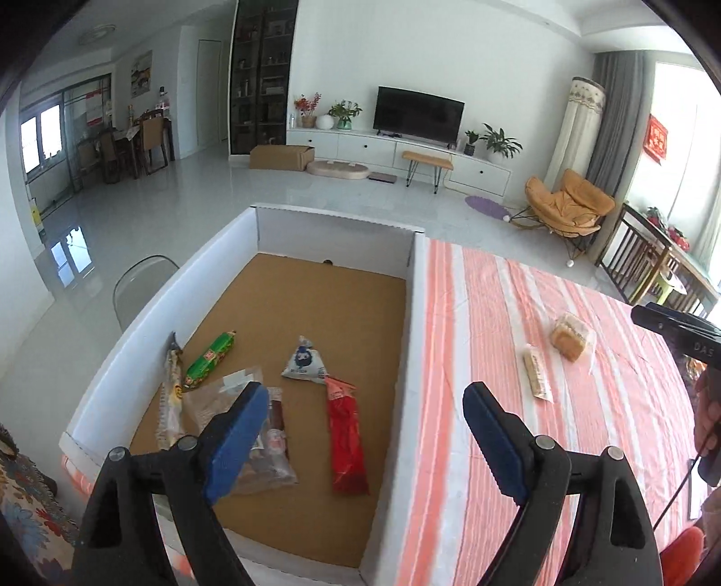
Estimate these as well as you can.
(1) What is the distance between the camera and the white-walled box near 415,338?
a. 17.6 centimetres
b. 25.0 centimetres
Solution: b
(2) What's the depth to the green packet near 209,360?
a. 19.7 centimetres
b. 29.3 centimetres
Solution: b
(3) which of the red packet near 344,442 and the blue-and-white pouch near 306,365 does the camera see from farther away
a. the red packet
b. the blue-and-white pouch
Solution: b
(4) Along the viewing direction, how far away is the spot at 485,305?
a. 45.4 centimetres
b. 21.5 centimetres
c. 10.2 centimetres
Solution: a
